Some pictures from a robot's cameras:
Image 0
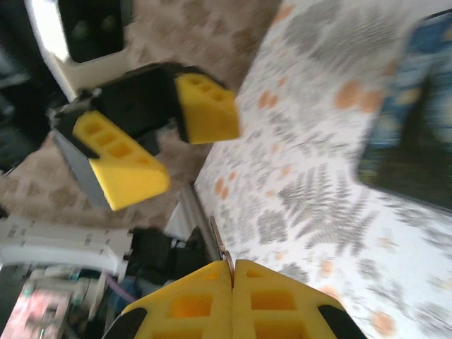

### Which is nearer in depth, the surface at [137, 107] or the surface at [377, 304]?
The surface at [137, 107] is closest.

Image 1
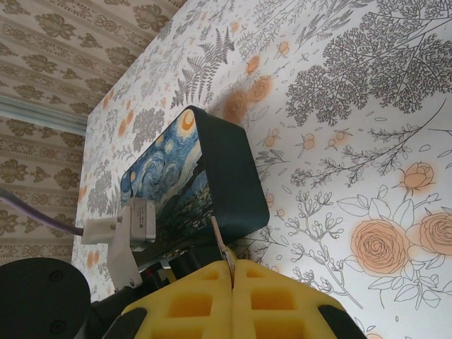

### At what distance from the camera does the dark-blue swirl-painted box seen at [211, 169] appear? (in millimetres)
Roughly 244 millimeters from the viewpoint.

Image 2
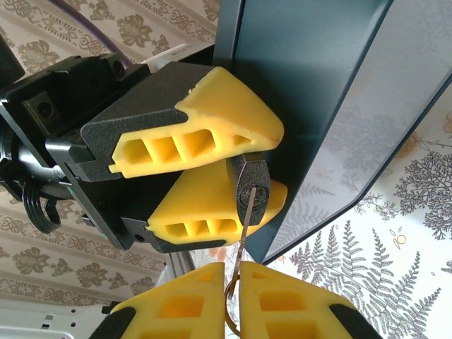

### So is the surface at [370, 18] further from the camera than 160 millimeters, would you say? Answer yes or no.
no

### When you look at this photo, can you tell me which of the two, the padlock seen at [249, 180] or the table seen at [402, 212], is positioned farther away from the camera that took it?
The table, I'd say.

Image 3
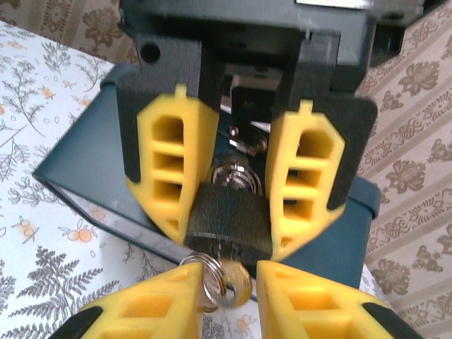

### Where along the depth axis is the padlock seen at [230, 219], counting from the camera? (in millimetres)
It's about 102 millimeters away.

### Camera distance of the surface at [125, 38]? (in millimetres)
Its depth is about 517 millimeters.

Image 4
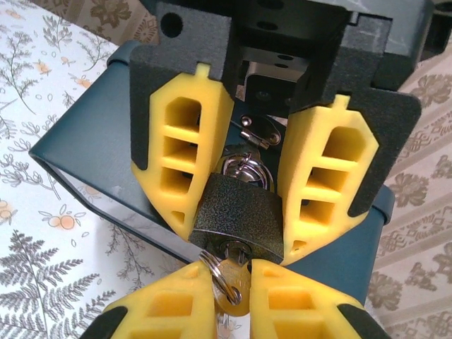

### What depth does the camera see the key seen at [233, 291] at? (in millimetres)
Maybe 88 millimeters.

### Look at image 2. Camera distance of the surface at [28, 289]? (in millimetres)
About 635 millimeters.

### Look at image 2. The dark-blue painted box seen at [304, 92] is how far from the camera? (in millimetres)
Roughly 105 millimeters.

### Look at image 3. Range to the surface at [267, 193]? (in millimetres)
Approximately 104 millimeters.

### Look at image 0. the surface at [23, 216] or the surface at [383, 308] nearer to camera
Closer: the surface at [383, 308]

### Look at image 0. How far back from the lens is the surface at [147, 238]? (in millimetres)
The surface at [147, 238] sits about 490 millimeters away.

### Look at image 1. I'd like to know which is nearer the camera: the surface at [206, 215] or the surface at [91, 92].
The surface at [206, 215] is the nearer one.

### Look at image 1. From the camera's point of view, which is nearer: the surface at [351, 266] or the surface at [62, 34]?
The closer one is the surface at [351, 266].

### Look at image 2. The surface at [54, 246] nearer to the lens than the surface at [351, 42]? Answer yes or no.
no

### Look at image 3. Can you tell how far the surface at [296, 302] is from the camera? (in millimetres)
It's roughly 73 millimeters from the lens.

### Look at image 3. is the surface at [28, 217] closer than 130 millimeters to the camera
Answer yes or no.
no

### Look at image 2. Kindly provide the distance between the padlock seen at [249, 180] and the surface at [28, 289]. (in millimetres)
That's roughly 766 millimeters.

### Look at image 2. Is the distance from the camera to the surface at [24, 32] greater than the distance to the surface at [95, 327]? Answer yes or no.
yes

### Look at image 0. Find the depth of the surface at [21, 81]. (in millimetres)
Approximately 210 millimeters.

